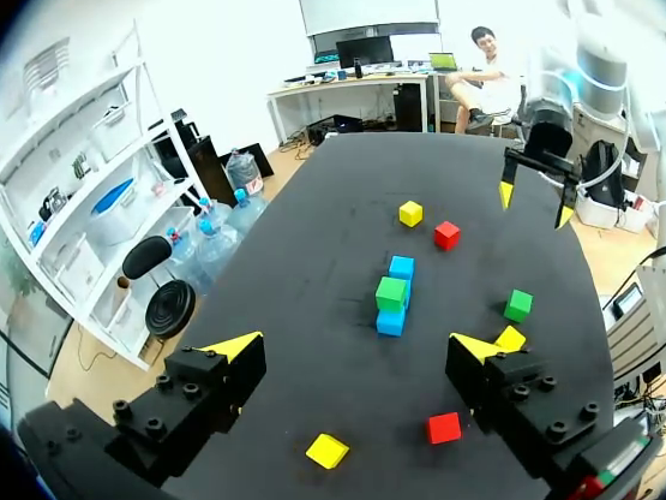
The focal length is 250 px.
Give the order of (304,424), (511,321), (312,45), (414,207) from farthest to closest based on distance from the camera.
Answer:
(312,45), (414,207), (511,321), (304,424)

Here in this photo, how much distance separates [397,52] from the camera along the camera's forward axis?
2142 mm

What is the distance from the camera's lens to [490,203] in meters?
0.435

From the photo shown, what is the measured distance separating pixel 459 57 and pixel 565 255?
2870 mm

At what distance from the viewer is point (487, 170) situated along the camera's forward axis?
519 mm

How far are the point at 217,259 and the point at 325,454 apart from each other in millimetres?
1144

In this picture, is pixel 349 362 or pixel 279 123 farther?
pixel 279 123

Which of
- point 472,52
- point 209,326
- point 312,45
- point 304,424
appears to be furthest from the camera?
point 312,45

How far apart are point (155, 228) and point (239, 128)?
1462 mm

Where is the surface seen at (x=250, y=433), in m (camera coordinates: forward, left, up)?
(0.246, 0.110, -0.231)

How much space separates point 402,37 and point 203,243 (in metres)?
2.819

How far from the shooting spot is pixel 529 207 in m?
0.403

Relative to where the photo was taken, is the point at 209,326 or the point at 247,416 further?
the point at 209,326

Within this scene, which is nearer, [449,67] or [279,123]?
[449,67]

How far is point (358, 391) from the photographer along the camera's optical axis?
0.267 meters

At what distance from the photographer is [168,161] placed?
151.1 centimetres

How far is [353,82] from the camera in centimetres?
207.3

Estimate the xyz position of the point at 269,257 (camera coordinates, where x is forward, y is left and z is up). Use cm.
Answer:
(46.3, 11.9, -1.5)

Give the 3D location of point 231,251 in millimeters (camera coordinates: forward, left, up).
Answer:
(1189, 509, -11)

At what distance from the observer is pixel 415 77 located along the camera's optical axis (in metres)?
1.861

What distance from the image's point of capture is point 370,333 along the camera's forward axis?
318 mm

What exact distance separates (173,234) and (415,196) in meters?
1.297

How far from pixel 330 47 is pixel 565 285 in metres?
3.700
